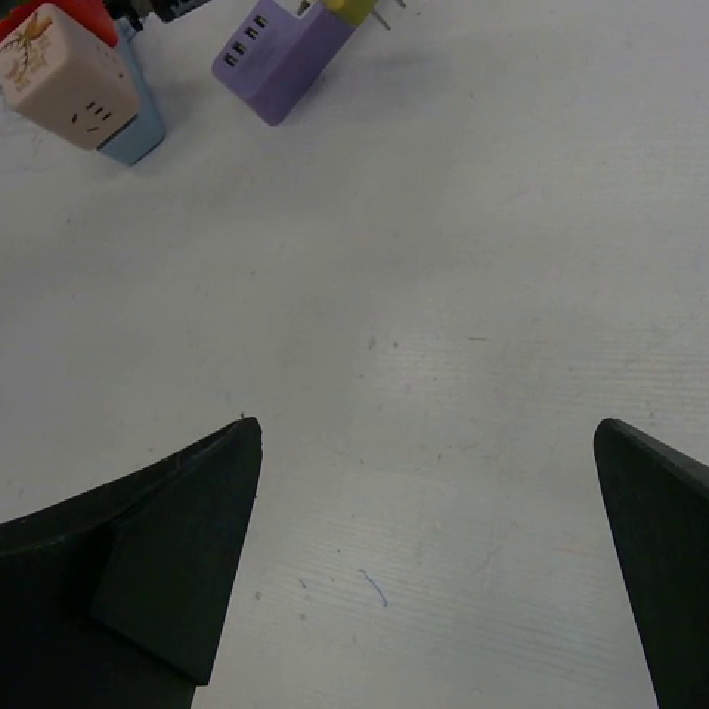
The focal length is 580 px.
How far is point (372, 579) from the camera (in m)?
0.310
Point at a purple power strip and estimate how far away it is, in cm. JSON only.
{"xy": [278, 52], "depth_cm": 35.6}
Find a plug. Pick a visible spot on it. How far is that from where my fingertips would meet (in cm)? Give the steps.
Where the fingertips would meet: pixel (427, 433), depth ≈ 14.9 cm
Plug: pixel (68, 81), depth ≈ 35.5 cm
Forward = object depth - fingertip depth = 35.5 - 14.9 = 20.6 cm
Right of the fingertips ≈ -22.4 cm
Down from the fingertips ≈ -19.2 cm
Straight-line distance = sqrt(forward^2 + right^2 + down^2) = sqrt(20.6^2 + (-22.4)^2 + (-19.2)^2) = 36.0 cm
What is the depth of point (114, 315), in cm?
41.0
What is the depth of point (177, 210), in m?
0.406
